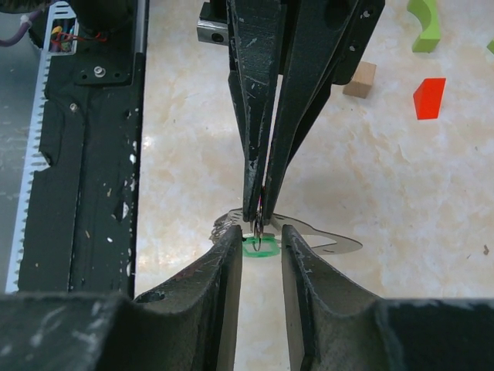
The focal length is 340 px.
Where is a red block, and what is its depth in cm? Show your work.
Pixel: (428, 94)
Endpoints: (423, 119), (431, 78)
Size in pixels = sqrt((431 - 423)**2 + (119 - 78)**2) = 42 px
Physical size ~ 4.8 cm
Depth = focal length * physical size / size in pixels = 340 * 4.8 / 42 = 38.9 cm
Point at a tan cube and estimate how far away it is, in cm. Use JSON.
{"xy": [358, 88], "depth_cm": 39.7}
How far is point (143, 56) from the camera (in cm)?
43.0
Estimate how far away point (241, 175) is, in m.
0.39
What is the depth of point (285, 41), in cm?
11.5
